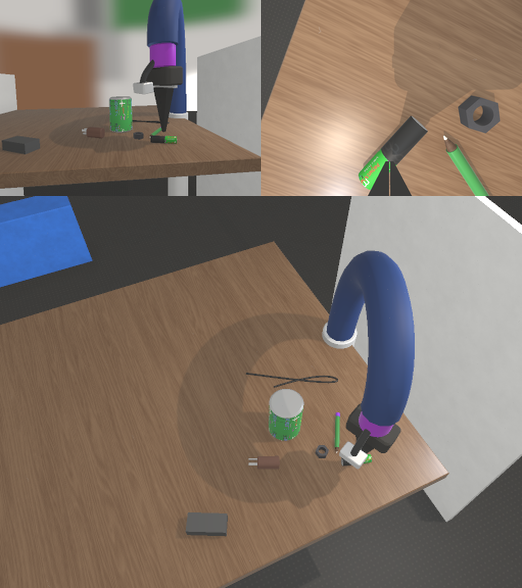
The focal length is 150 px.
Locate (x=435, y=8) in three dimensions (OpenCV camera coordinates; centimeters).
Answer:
(3.5, -7.0, 12.2)

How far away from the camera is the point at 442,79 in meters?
0.130

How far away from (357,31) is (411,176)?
0.436 ft

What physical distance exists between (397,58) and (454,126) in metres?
0.077

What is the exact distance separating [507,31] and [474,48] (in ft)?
0.096

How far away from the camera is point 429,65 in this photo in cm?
12.8

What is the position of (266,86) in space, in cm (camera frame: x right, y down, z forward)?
(-64.3, -5.8, 79.7)

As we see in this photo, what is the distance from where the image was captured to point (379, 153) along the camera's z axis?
0.124 meters

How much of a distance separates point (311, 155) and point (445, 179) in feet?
0.400

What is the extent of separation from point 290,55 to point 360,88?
2.38 inches

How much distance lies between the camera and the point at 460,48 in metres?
0.127

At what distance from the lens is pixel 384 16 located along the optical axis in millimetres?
121

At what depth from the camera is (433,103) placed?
5.21 inches

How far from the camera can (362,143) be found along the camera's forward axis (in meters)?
0.135

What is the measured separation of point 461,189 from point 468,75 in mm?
105

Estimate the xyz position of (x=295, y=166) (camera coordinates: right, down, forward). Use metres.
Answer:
(-0.083, 0.060, 0.135)

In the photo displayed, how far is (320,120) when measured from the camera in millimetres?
131

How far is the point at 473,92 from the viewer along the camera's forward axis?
0.433 feet
